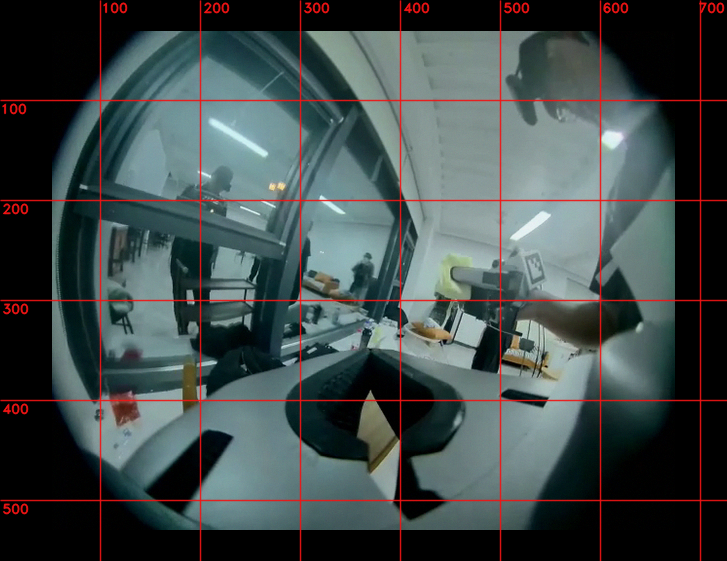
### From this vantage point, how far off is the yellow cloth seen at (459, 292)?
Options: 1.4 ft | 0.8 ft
0.8 ft

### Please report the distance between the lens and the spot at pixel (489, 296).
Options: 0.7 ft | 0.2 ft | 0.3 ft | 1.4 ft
0.7 ft

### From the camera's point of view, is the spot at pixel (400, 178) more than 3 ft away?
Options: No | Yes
Yes

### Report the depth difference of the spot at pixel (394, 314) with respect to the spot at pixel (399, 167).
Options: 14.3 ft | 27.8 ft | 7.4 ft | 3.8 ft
3.8 ft

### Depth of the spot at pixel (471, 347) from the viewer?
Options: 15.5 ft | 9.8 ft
9.8 ft

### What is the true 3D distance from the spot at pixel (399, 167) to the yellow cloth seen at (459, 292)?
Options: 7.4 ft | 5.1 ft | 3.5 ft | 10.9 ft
5.1 ft

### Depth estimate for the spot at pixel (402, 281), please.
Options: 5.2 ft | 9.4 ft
9.4 ft

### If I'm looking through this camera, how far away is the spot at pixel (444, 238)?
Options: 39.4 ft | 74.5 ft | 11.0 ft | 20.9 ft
11.0 ft

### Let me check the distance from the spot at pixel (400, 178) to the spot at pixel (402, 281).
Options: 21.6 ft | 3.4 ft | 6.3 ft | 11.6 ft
6.3 ft

